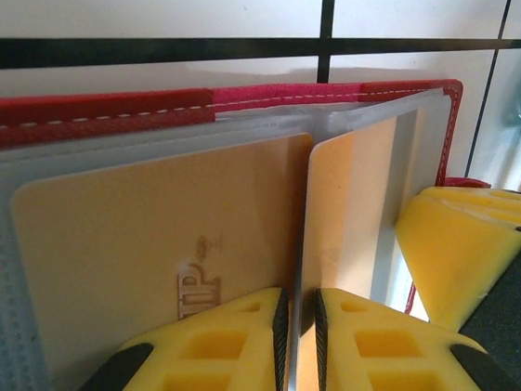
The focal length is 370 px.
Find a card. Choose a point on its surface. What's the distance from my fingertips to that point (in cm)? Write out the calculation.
Where the fingertips would meet: at (300, 303), depth ≈ 9.4 cm
Card: at (135, 247), depth ≈ 5.9 cm
Forward = object depth − fingertip depth = 5.9 − 9.4 = -3.5 cm
Right of the fingertips ≈ -2.7 cm
Down from the fingertips ≈ -2.2 cm
Total distance = √(forward² + right² + down²) = √((-3.5)² + (-2.7)² + (-2.2)²) = 4.9 cm
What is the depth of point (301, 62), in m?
0.082
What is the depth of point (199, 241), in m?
0.067
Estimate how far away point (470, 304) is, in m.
0.090
